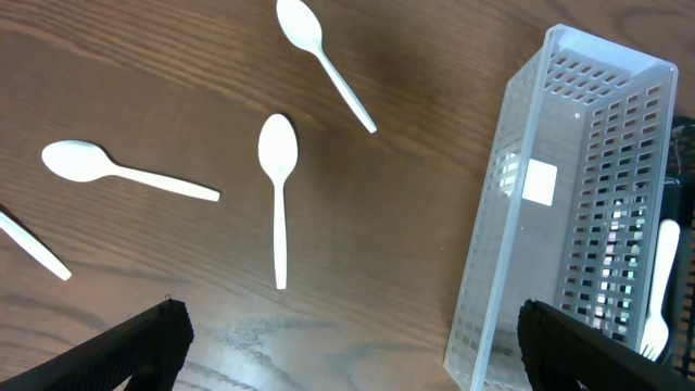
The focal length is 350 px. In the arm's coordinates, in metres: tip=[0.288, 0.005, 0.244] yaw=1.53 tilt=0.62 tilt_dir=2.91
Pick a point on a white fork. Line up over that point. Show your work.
White fork: at (655, 337)
Going straight down, the gripper lands at: (313, 270)
Error right in the picture ≈ 0.354 m
Error up in the picture ≈ -0.068 m
Picture right, in the arm's axes = (cos(yaw), sin(yaw)) = (cos(1.53), sin(1.53)) = (0.041, 0.999)
Picture up, in the arm's axes = (-sin(yaw), cos(yaw)) = (-0.999, 0.041)
Move = error right × picture right + error up × picture up = 0.354 × (0.041, 0.999) + (-0.068) × (-0.999, 0.041) = (0.082, 0.351) m
Target = tip + move = (0.288, 0.005) + (0.082, 0.351) = (0.370, 0.356) m
Length of the move = √(0.082² + 0.351²) = 0.360 m
Lined up before the move (within 0.02 m)? 0.360 ≥ 0.02, so no
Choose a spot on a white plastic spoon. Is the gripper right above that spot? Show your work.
White plastic spoon: at (25, 239)
Going straight down, the gripper lands at: (313, 270)
Error right in the picture ≈ -0.259 m
Error up in the picture ≈ 0.025 m
Picture right, in the arm's axes = (cos(yaw), sin(yaw)) = (cos(1.53), sin(1.53)) = (0.041, 0.999)
Picture up, in the arm's axes = (-sin(yaw), cos(yaw)) = (-0.999, 0.041)
Move = error right × picture right + error up × picture up = -0.259 × (0.041, 0.999) + 0.025 × (-0.999, 0.041) = (-0.036, -0.258) m
Target = tip + move = (0.288, 0.005) + (-0.036, -0.258) = (0.252, -0.253) m
Length of the move = √((-0.036)² + (-0.258)²) = 0.260 m
Lined up (within 0.02 m)? 0.260 ≥ 0.02, so no
